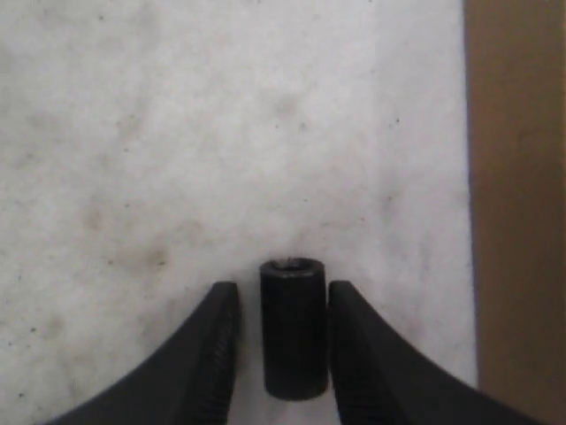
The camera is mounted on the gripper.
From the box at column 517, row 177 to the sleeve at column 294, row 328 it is 6.8 cm.
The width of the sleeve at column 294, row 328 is 1.7 cm.
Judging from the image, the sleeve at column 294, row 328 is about 3.6 cm long.
